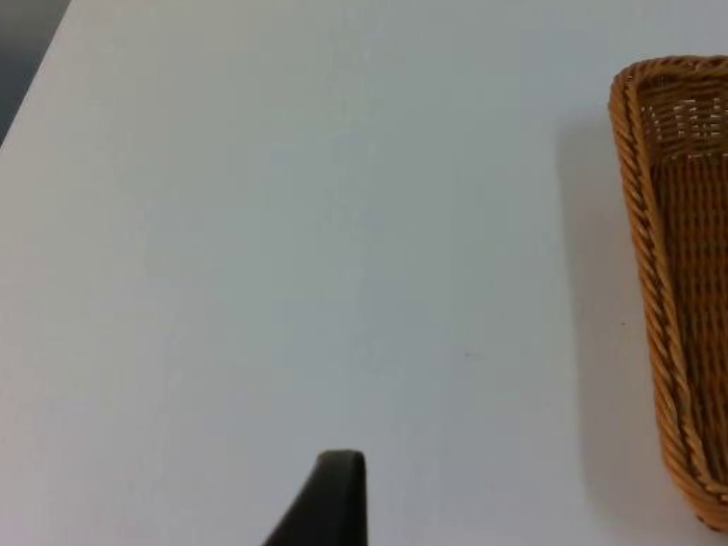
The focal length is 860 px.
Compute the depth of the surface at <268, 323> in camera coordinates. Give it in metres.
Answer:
About 0.487 m.
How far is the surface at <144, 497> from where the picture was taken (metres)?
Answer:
About 0.426 m.
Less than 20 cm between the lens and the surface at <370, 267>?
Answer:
No.
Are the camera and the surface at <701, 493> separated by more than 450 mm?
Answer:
No.
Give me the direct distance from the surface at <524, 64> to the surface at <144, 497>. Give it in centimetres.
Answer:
About 39.3 cm.
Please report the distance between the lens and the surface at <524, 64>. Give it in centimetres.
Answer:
About 62.1 cm.
